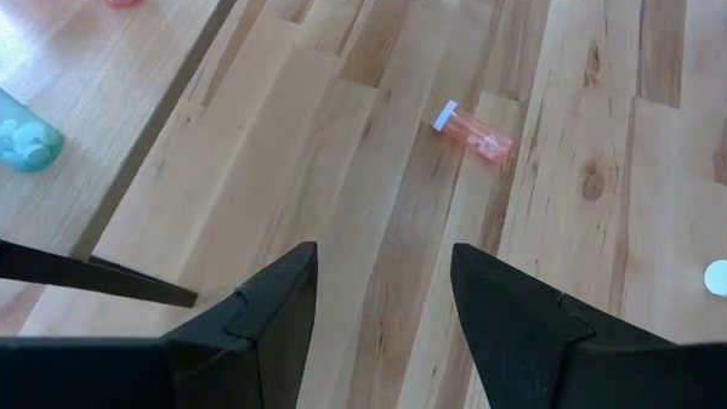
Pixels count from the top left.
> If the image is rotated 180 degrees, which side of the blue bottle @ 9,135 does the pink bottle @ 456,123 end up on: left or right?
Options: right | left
left
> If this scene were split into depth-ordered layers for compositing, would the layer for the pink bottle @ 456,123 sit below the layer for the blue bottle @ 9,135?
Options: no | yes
yes
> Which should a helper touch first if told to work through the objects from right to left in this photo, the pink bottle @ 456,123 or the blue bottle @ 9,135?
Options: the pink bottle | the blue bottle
the pink bottle
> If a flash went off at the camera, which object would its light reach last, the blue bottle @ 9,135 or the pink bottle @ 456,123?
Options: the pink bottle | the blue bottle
the pink bottle
